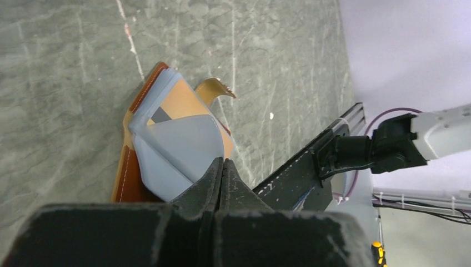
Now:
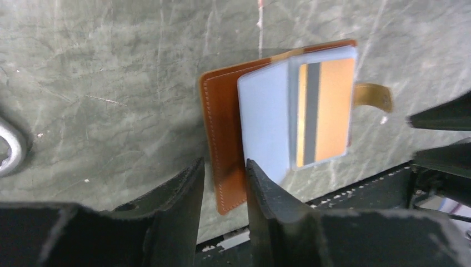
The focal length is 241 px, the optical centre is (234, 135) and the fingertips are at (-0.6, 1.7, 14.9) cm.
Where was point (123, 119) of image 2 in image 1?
[1, 159]
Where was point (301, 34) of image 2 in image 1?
[174, 55]
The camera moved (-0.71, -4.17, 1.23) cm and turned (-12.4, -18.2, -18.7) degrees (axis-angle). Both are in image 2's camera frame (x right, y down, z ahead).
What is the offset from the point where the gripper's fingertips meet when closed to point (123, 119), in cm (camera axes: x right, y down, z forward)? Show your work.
In image 1: (1, 159)
Lens distortion: small
With the camera's turn undone = (1, 159) rotated by (12.4, 18.2, 18.7) degrees = (123, 56)
Disparity in y = 56 - 119 = -63 px
Pixels from centre = 56 - 135 = -79 px
Depth = (focal length * move down - pixels from centre * move ahead) / disparity = (241 * (-4.17) - (-79) * 1.23) / (-63) = (-1004.97 - (-97.17)) / (-63) = -907.8 / (-63) = 14.4 cm
Right of the camera = (x - centre x) * depth / focal length = (123 - 234) * 14.4 / 241 = -6.6 cm
Down from the camera = (y - centre y) * depth / focal length = (119 - 135) * 14.4 / 241 = -1.0 cm
From the fingertips = (right, down, depth) - fingertips = (-6.6, -1.0, 14.4) - (-0.6, 1.7, 14.9) = (-6.0, -2.7, -0.5) cm
Would closing now pinch that exact spot? no
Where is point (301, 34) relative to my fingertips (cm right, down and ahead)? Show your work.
In image 1: (174, 55)
Lens distortion: small
With the camera's turn undone = (174, 55) rotated by (12.4, 18.2, 18.7) degrees = (289, -11)
Disparity in y = -11 - 34 = -45 px
Pixels from centre = -11 - 135 = -146 px
Depth = (focal length * move down - pixels from centre * move ahead) / disparity = (241 * (-4.17) - (-146) * 1.23) / (-45) = (-1004.97 - (-179.58)) / (-45) = -825.39 / (-45) = 18.3 cm
Right of the camera = (x - centre x) * depth / focal length = (301 - 234) * 18.3 / 241 = 5.1 cm
Down from the camera = (y - centre y) * depth / focal length = (34 - 135) * 18.3 / 241 = -7.7 cm
From the fingertips = (right, down, depth) - fingertips = (5.1, -7.7, 18.3) - (-0.6, 1.7, 14.9) = (5.7, -9.4, 3.4) cm
Would closing now pinch that exact spot? no
